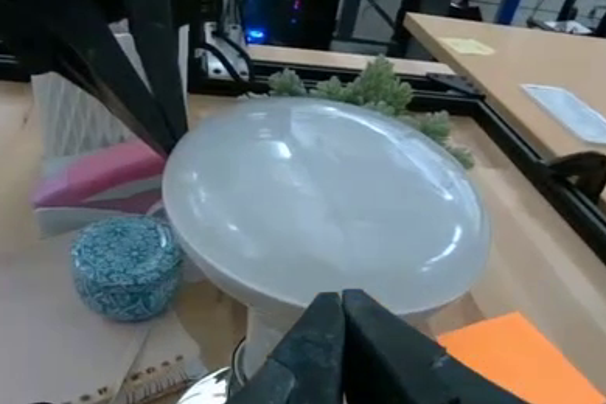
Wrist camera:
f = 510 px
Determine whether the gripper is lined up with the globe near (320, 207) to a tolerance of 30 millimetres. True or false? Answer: True.
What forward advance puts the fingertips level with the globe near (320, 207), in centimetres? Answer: Approximately 3.1 centimetres.
